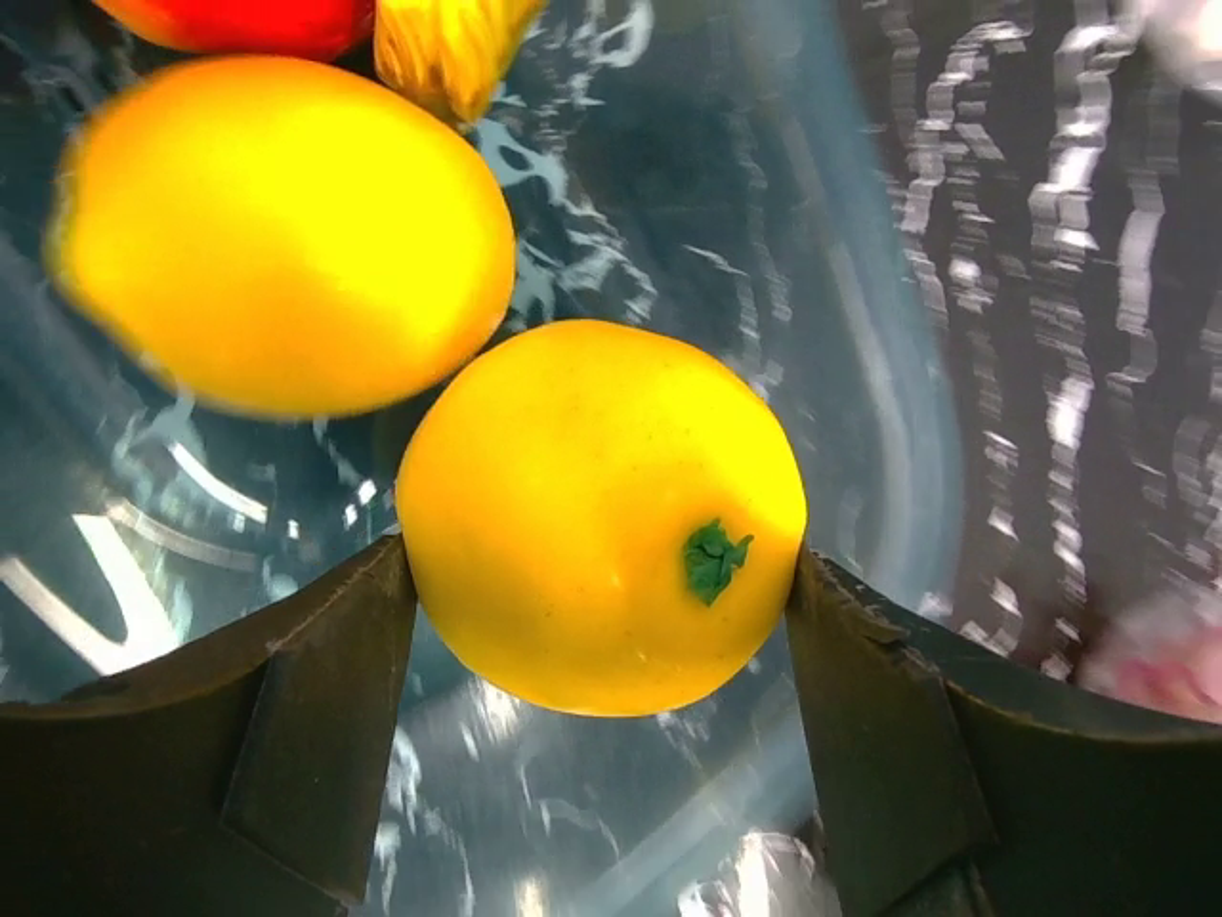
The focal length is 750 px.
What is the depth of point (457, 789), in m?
0.235
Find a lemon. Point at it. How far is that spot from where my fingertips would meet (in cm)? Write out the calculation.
Where the fingertips would meet: at (604, 562), depth ~ 14.9 cm
Lemon: at (592, 507), depth ~ 11.9 cm
Forward = object depth - fingertip depth = 11.9 - 14.9 = -3.0 cm
Right of the fingertips ~ -0.1 cm
Down from the fingertips ~ -1.3 cm
Straight-line distance = sqrt(forward**2 + right**2 + down**2) = sqrt((-3.0)**2 + (-0.1)**2 + (-1.3)**2) = 3.3 cm
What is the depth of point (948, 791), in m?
0.076
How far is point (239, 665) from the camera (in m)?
0.081
